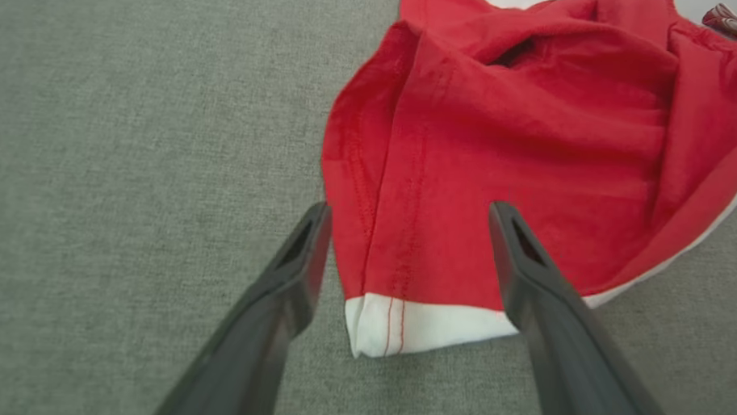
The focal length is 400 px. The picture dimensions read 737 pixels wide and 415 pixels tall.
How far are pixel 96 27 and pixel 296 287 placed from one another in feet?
0.64

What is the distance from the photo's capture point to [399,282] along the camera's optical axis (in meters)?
0.14

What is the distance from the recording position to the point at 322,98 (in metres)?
0.19

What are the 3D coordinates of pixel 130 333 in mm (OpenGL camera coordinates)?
(-74, -39, -129)

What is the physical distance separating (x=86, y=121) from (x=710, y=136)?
29.1cm

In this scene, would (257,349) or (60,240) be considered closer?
(257,349)

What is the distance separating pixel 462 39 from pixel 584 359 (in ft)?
0.59

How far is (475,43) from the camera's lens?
7.64 inches

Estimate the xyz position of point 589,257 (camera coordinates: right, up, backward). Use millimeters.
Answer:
(93, -21, -160)

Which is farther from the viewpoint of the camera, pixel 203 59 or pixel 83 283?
pixel 203 59

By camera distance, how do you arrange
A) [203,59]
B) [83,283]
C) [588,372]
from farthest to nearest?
[203,59] > [83,283] > [588,372]

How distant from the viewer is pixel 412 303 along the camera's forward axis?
0.14m

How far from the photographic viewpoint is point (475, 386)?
13.6 cm

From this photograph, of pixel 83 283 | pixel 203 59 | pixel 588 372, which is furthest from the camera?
pixel 203 59

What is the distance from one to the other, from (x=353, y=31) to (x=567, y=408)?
214mm

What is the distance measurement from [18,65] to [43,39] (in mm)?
21

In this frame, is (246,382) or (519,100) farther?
(519,100)

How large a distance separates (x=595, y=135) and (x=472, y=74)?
7.3cm

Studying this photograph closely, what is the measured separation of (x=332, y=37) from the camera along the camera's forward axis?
0.710 ft

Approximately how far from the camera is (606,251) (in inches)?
6.43

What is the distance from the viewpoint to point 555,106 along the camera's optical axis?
0.573 ft

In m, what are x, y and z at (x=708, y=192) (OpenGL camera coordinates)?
(0.145, 0.006, -0.152)

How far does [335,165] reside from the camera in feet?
0.54
